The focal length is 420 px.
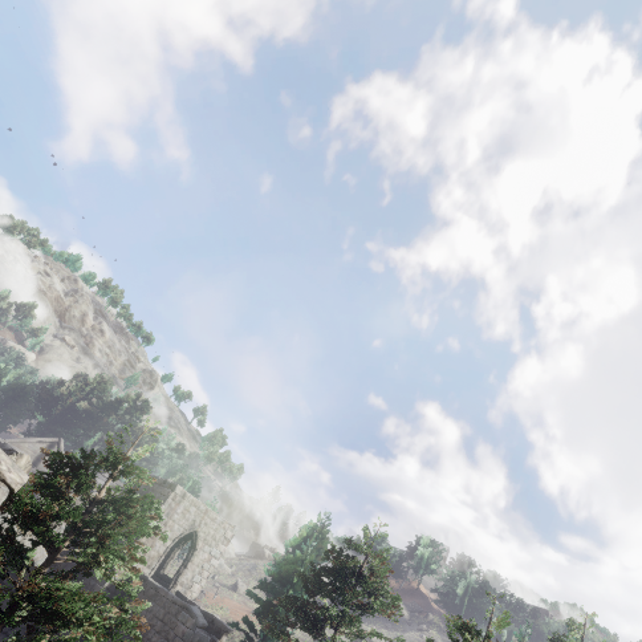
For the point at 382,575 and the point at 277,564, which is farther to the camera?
the point at 277,564

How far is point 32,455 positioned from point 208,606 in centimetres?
2271

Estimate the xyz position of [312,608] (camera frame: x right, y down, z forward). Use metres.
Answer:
(-0.39, 14.76, 20.45)

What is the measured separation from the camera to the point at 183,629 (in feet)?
60.2

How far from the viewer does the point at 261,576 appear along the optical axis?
73.5 metres

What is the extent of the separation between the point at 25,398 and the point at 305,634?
151ft

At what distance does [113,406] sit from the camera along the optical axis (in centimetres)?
5696

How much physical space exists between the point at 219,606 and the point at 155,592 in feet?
98.2

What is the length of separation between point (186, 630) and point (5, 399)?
48.8m

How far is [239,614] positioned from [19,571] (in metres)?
41.9

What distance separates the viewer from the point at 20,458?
8.85 metres

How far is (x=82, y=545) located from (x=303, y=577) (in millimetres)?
12008

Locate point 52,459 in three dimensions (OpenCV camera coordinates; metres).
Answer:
(-7.40, 3.96, 12.14)

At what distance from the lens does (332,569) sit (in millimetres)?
19602

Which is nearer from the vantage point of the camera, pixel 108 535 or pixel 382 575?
pixel 108 535

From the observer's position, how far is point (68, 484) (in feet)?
37.2

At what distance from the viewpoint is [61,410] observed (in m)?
55.1

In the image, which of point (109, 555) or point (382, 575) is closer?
point (109, 555)

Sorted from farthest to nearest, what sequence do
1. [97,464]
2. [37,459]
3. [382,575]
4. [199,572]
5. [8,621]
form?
[37,459], [199,572], [382,575], [97,464], [8,621]

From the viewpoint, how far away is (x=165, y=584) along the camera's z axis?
24.8m

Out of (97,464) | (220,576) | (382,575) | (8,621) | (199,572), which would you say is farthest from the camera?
(220,576)

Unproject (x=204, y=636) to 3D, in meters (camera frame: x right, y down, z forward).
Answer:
(-5.38, 14.88, 19.07)

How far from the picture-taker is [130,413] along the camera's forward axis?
5759 centimetres
